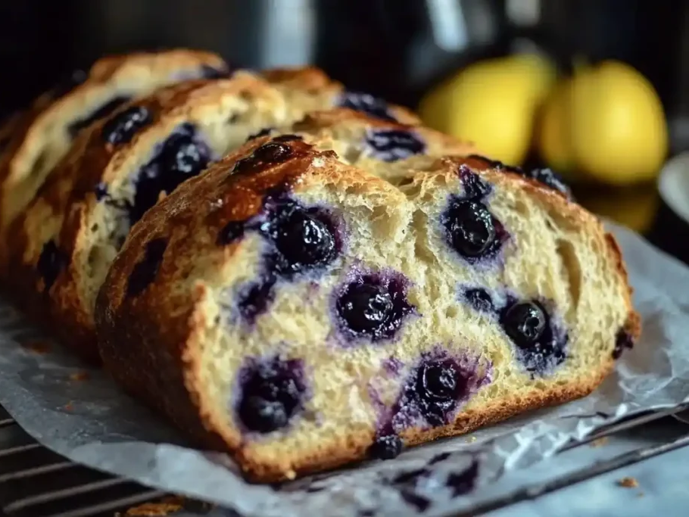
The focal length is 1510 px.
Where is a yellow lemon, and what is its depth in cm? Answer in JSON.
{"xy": [493, 104], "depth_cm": 64.4}
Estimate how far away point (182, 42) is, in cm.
59.7
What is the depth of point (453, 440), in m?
0.44
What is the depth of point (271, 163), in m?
0.42
